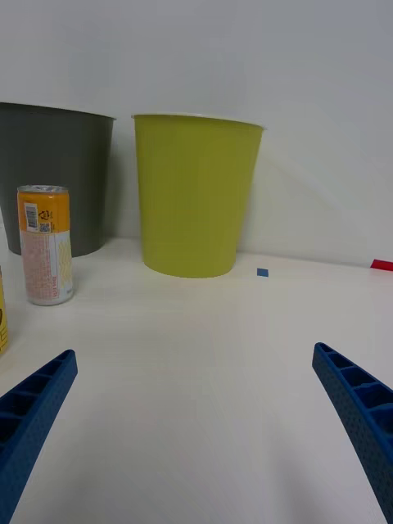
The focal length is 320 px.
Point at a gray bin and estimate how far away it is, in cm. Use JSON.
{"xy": [67, 155], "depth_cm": 47.3}
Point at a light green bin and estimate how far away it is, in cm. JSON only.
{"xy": [197, 193], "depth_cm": 45.0}
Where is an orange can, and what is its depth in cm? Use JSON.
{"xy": [47, 245], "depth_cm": 34.7}
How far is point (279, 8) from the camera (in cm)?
50.3
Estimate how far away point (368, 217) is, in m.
0.602
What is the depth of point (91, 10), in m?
0.533
